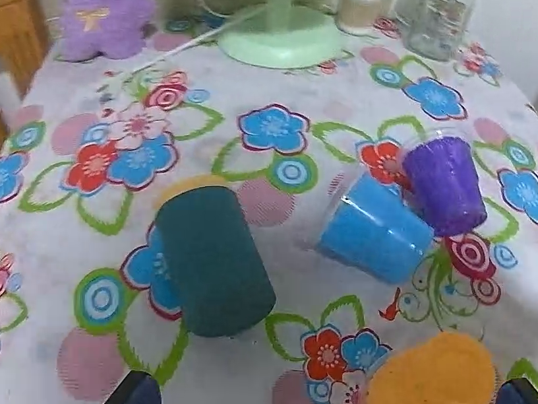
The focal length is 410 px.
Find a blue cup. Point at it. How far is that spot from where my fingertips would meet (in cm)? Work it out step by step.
Where the fingertips would meet: at (323, 363), depth ≈ 13.1 cm
Blue cup: at (374, 237), depth ≈ 29.2 cm
Ahead = object depth − fingertip depth = 29.2 − 13.1 = 16.1 cm
Right of the fingertips ≈ 3.7 cm
Down from the fingertips ≈ -4.9 cm
Straight-line distance = √(ahead² + right² + down²) = √(16.1² + 3.7² + (-4.9)²) = 17.2 cm
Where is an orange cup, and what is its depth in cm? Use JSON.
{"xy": [429, 387], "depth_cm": 20.9}
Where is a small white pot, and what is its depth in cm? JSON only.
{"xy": [360, 6], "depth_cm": 51.0}
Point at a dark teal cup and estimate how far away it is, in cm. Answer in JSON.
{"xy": [213, 259], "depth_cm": 26.2}
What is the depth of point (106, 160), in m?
0.360
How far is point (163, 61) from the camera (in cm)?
45.8
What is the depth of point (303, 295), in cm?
31.7
